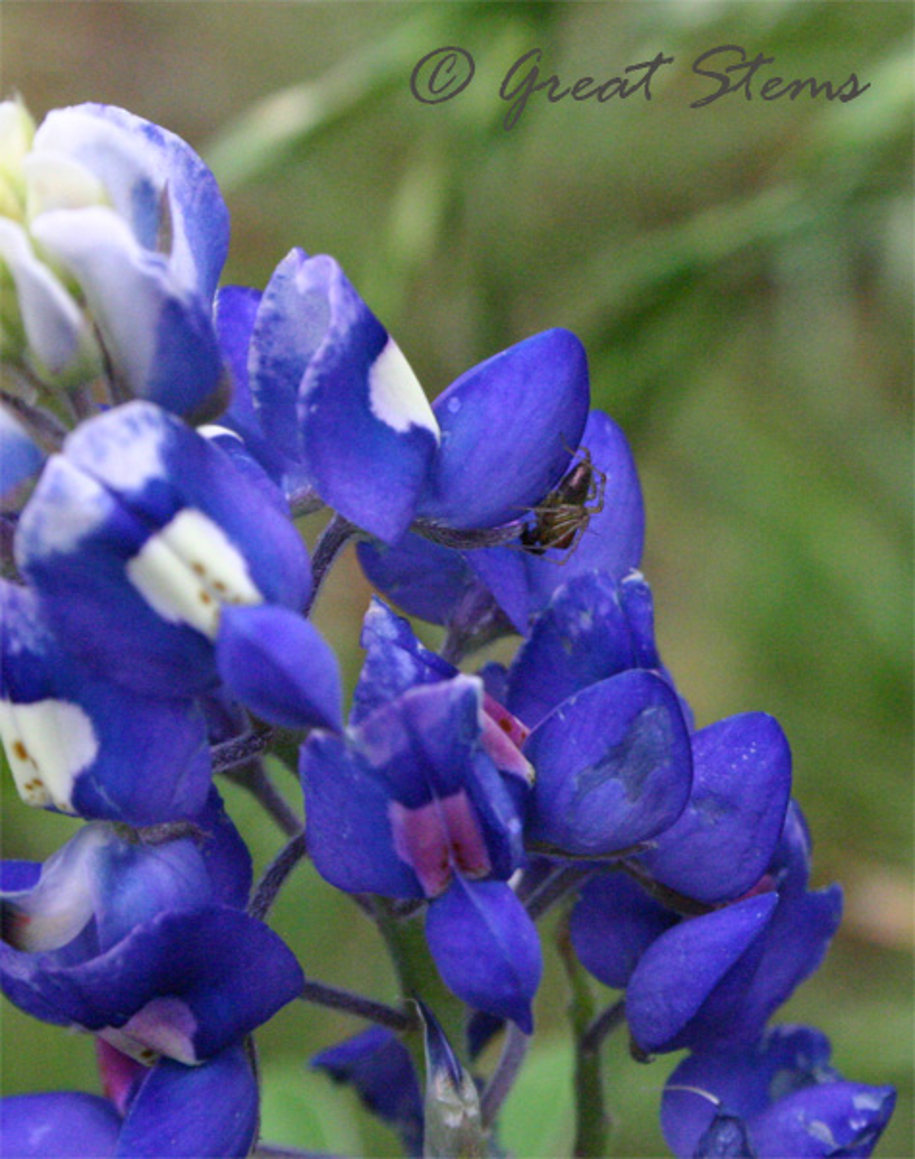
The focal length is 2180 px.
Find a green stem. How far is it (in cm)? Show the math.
Position in the image: (583, 1057)
Edges: (566, 916), (597, 1158)
Size in pixels = sqrt((597 - 566)^2 + (1158 - 916)^2) = 244 px
True size: about 1.1 cm
Depth = focal length * true size / size in pixels = 2180 * 1.1 / 244 = 9.8 cm
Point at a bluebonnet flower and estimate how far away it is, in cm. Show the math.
Position in the image: (387, 416)
Edges: (224, 346), (564, 466)
Size in pixels = sqrt((564 - 224)^2 + (466 - 346)^2) = 361 px
True size: about 1.4 cm
Depth = focal length * true size / size in pixels = 2180 * 1.4 / 361 = 8.5 cm
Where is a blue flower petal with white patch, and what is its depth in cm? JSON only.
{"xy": [151, 549], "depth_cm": 7.4}
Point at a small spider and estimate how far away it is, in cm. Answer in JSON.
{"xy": [566, 508], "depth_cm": 8.7}
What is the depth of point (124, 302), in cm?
7.5
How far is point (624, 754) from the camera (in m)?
0.082
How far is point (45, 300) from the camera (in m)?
0.074
